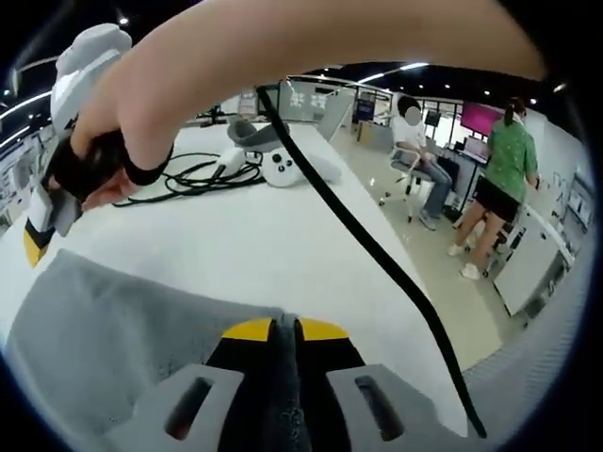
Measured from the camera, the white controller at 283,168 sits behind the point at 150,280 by 6.5 inches.
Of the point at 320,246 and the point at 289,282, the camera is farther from the point at 320,246.
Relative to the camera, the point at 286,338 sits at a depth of 4.4 inches.
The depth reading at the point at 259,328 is 3.8 inches.
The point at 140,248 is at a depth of 6.6 inches.
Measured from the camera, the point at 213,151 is 20.0 inches away.
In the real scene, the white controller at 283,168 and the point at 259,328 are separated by 10.1 inches, point to point.
